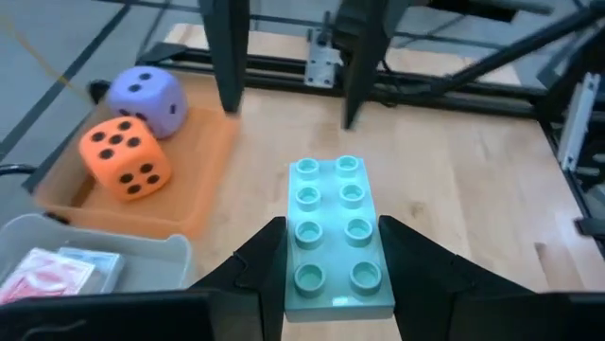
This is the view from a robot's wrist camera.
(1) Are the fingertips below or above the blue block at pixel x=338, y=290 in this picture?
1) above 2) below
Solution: 1
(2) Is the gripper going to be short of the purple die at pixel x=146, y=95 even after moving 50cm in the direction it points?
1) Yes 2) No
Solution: 2
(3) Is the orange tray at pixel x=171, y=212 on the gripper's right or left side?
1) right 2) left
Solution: 2
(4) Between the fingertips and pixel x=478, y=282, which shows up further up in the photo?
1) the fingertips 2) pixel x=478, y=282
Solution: 1
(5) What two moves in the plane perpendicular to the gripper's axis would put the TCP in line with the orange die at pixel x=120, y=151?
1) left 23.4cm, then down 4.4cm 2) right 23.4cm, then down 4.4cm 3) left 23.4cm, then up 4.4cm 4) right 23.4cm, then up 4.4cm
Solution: 1
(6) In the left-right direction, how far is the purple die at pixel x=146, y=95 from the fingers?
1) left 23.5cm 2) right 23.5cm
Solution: 1
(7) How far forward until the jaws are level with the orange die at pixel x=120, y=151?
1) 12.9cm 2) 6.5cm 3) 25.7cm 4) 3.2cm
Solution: 3
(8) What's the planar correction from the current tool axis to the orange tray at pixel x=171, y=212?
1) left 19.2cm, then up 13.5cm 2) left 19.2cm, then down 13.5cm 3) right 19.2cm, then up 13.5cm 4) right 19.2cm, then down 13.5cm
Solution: 2
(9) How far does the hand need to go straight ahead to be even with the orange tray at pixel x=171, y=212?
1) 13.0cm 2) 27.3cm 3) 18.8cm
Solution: 2
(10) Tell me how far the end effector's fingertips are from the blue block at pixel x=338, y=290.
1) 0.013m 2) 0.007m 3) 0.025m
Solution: 3
